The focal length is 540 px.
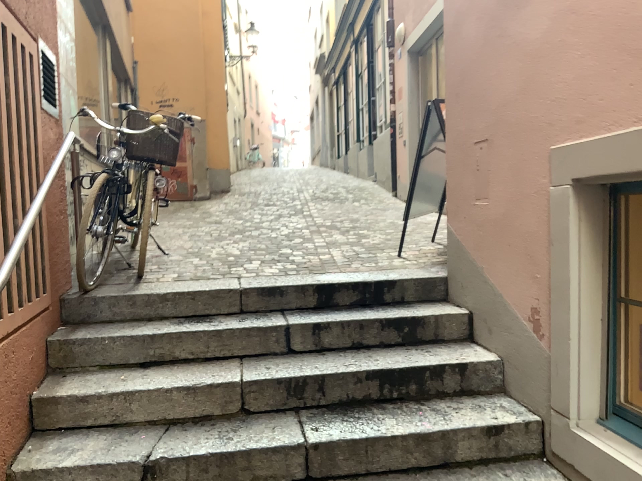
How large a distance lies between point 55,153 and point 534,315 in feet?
8.07

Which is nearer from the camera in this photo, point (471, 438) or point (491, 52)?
point (471, 438)

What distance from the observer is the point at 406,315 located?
9.55 feet

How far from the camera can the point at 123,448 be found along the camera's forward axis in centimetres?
216

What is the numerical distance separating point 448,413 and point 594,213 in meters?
1.03

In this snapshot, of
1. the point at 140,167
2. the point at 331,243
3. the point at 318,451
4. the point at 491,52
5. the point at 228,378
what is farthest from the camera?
the point at 331,243

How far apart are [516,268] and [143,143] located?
2310 mm

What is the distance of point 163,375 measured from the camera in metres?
2.46

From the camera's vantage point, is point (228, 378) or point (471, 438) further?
point (228, 378)

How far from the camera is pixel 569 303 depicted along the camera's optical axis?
2061 millimetres

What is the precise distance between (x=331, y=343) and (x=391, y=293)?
699 millimetres

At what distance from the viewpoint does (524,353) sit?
2.38 meters

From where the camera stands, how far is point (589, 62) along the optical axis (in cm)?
188

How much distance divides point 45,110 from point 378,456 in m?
2.27

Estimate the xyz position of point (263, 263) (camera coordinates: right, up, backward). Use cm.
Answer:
(-37, -16, -378)

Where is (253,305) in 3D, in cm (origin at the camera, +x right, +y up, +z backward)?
(-36, -37, -308)

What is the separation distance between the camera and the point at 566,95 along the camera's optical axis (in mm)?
2008

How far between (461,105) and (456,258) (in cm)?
87

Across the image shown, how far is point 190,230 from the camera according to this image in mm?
4723

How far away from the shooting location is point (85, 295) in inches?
120

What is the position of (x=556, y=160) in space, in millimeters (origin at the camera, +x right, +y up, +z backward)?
(923, 308, -2055)

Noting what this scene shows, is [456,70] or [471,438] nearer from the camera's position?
[471,438]

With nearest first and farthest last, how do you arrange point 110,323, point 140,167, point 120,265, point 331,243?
point 110,323 → point 140,167 → point 120,265 → point 331,243
